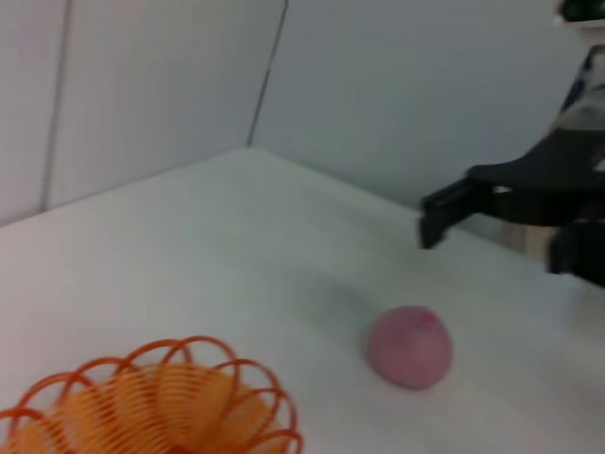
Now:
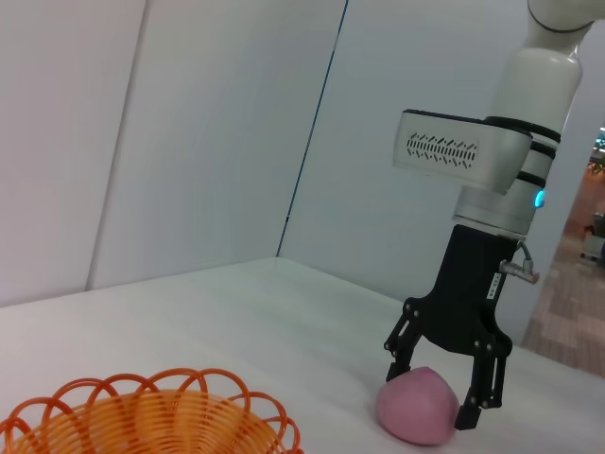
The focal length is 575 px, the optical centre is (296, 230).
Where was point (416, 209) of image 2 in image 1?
[402, 97]
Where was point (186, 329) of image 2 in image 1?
[160, 258]
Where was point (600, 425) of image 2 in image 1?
[581, 335]
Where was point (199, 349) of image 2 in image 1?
[176, 284]
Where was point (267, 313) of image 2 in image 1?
[246, 227]
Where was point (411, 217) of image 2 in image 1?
[397, 105]
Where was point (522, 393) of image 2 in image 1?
[505, 304]
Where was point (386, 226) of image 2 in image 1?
[369, 115]
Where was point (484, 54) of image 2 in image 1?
out of view
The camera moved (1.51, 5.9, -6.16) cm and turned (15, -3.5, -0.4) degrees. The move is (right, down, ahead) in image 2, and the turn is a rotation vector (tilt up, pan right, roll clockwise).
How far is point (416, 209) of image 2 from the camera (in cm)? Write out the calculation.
Same point in image 1: (402, 97)
Lens distortion: small
Without the rotation = (402, 97) rotated by (-15, 3.5, 0.4) degrees = (436, 250)
Parallax in y = 250 - 209 = 41 px
Pixels from centre = 250 - 230 = 20 px
Depth = (focal length * move down - pixels from centre * move ahead) / parallax = (575 * 5.9 - 20 * (-6.16)) / 41 = (3392.5 - (-123.2)) / 41 = 3515.7 / 41 = 85.7 cm
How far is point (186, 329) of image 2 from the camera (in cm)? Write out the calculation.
Same point in image 1: (160, 258)
Lens distortion: small
Without the rotation = (160, 258) rotated by (-15, 3.5, 0.4) degrees = (190, 412)
Parallax in y = 412 - 329 = 83 px
Pixels from centre = 412 - 230 = 182 px
Depth = (focal length * move down - pixels from centre * move ahead) / parallax = (575 * 5.9 - 182 * (-6.16)) / 83 = (3392.5 - (-1121.12)) / 83 = 4513.62 / 83 = 54.4 cm
